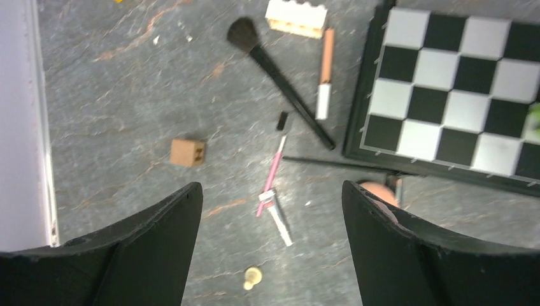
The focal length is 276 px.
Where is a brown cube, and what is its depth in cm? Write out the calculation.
Position in the image: (187, 154)
Endpoints: (170, 150), (204, 155)
Apparent size = sqrt((204 - 170)**2 + (155 - 150)**2) = 34 px
Physical size ~ 4.1 cm
Depth = focal length * physical size / apparent size = 276 * 4.1 / 34 = 33.3 cm
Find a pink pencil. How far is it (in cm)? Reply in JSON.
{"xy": [272, 176], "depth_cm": 33.7}
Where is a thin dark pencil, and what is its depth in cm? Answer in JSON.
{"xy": [337, 164], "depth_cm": 32.4}
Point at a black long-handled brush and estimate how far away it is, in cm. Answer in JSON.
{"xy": [280, 76], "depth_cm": 32.3}
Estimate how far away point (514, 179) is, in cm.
26.1
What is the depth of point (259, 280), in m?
0.344
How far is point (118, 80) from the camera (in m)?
0.374
